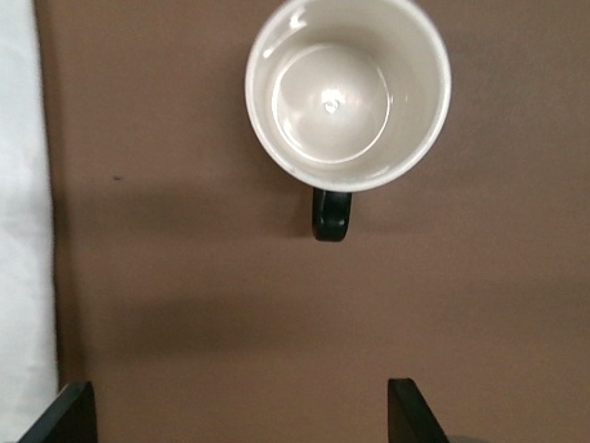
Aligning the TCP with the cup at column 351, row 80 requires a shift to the right.
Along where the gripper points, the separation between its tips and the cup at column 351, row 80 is 15.6 cm.
